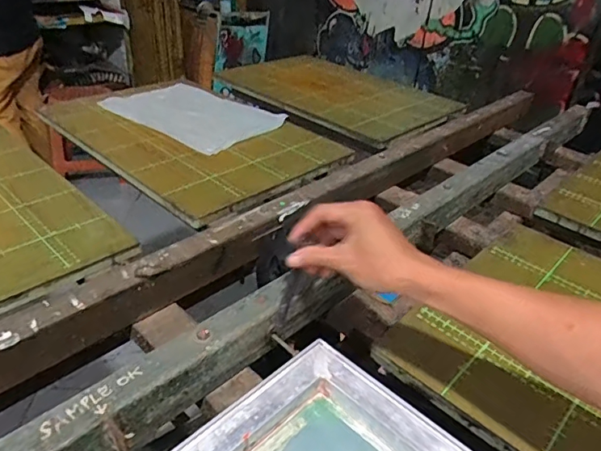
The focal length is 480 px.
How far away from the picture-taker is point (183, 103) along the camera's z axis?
3.513ft

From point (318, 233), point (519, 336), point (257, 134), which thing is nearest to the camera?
point (519, 336)

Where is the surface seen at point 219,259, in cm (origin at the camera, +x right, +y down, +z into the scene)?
(-10.4, 4.4, 62.0)

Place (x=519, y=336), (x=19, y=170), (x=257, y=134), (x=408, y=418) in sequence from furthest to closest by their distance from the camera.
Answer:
(x=257, y=134), (x=19, y=170), (x=408, y=418), (x=519, y=336)

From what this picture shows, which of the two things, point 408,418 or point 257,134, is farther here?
point 257,134

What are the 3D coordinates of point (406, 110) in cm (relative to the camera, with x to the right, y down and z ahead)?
(25.9, -28.0, 117.4)

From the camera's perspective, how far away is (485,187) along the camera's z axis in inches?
32.36

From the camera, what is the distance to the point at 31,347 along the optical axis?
478 mm

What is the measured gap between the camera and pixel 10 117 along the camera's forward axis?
2320 millimetres

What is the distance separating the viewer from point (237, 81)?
133.9 cm

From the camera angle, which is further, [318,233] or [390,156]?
[390,156]

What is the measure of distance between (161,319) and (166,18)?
93.25 inches

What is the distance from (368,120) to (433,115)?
150 mm

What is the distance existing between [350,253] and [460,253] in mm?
392

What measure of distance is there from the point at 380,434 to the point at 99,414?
24.7cm

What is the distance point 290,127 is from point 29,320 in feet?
2.221

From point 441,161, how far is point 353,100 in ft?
1.132

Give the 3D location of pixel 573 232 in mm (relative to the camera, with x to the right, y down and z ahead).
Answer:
(469, 12, 829)

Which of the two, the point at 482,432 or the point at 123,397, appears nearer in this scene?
the point at 123,397

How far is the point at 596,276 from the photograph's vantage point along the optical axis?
2.265ft

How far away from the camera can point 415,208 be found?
2.362 feet

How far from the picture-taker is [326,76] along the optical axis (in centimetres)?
140.1

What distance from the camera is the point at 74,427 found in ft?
1.286
